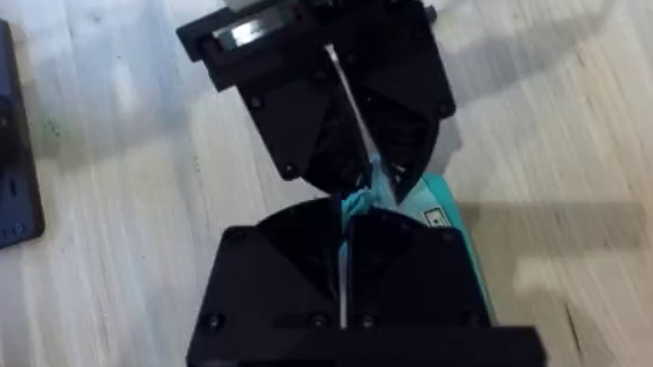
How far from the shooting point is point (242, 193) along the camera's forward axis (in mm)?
328

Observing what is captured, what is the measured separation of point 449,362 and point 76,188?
1.185ft

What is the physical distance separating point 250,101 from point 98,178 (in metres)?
0.239

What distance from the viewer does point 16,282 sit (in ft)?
1.233

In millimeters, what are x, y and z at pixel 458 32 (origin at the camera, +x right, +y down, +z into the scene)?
(93, -106, 294)

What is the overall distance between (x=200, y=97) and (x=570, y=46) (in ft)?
0.889

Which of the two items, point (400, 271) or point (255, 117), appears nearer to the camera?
point (400, 271)

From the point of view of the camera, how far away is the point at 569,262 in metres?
0.272

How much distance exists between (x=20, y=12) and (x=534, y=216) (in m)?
0.462

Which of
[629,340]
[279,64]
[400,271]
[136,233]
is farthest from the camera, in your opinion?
[136,233]

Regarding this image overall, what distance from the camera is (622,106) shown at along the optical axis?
10.55 inches

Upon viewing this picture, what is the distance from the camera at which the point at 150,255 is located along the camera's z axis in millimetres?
345

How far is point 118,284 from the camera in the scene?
1.152ft

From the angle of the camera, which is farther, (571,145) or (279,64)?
(571,145)

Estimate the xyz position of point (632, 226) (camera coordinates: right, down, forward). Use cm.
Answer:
(19.3, 2.7, 26.4)

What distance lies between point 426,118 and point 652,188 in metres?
0.177

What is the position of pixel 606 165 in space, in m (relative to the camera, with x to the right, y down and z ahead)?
(0.180, -0.012, 0.269)

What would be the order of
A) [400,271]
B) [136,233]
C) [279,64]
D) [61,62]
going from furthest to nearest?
[61,62], [136,233], [279,64], [400,271]

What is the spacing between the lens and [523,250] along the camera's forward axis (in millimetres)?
279

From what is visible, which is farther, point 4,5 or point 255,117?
point 4,5

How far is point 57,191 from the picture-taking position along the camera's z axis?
0.370m

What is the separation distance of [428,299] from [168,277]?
268 mm

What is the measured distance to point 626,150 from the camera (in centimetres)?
26.7
